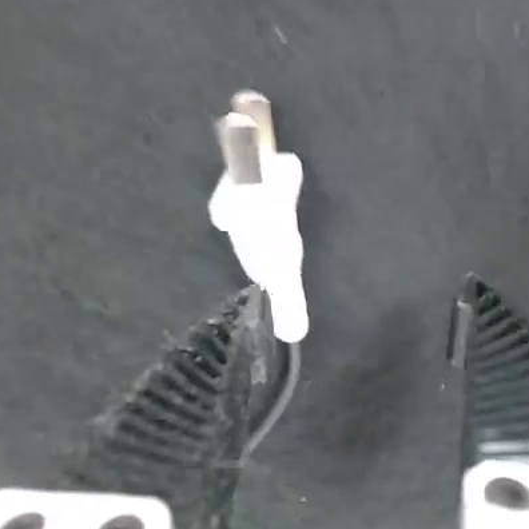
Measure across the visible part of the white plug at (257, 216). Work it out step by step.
Physical size ~ 1.7 cm
Endpoints: (211, 218), (296, 215)
Size in pixels = sqrt((296 - 211)**2 + (218 - 215)**2) = 85 px
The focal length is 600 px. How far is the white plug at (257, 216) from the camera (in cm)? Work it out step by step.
Depth = focal length * physical size / size in pixels = 600 * 1.7 / 85 = 12.0 cm
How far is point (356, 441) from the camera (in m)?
0.16
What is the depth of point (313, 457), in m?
0.15
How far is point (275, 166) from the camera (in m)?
0.12
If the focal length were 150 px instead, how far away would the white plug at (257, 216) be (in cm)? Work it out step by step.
Depth = focal length * physical size / size in pixels = 150 * 1.7 / 85 = 3.0 cm
